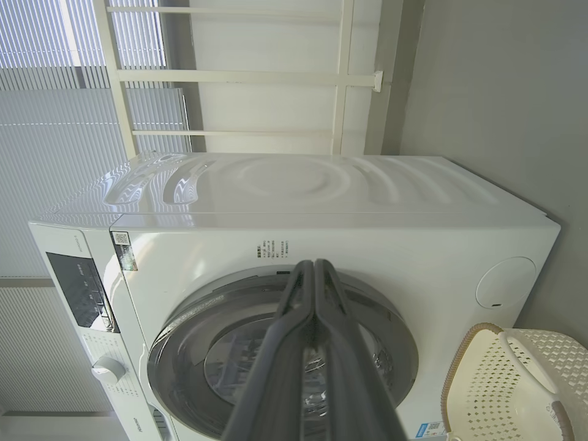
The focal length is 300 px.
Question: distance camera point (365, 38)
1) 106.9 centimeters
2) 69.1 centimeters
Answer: 1

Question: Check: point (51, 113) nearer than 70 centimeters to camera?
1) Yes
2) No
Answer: 2

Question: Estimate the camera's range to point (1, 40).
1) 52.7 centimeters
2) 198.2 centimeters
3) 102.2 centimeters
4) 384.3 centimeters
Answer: 3

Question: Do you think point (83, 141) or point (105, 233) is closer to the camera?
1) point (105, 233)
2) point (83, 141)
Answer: 1

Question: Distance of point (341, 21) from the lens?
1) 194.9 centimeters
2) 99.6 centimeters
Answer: 2

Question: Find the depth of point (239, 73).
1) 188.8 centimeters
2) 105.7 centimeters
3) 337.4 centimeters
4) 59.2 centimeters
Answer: 2

